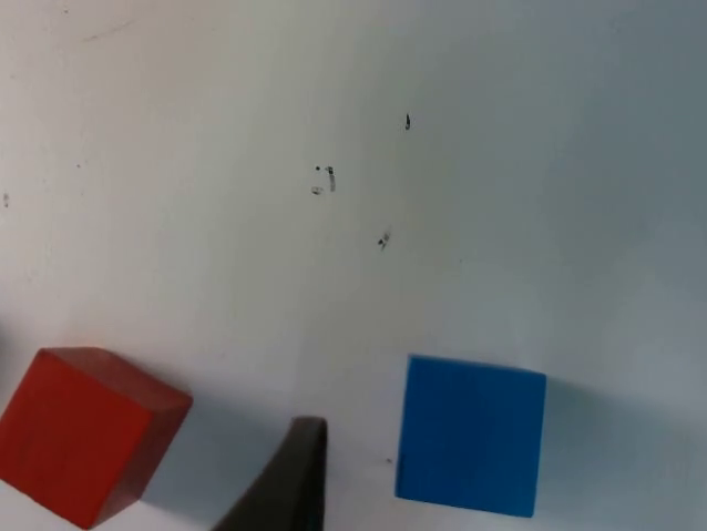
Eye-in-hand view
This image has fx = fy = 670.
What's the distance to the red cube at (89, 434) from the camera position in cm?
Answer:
about 24.1 cm
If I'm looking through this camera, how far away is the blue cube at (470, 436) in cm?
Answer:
about 23.4 cm
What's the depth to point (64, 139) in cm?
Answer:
about 30.8 cm
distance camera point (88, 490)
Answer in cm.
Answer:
about 23.9 cm
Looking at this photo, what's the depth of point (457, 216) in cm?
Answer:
about 29.2 cm
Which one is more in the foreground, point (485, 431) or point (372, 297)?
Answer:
point (485, 431)
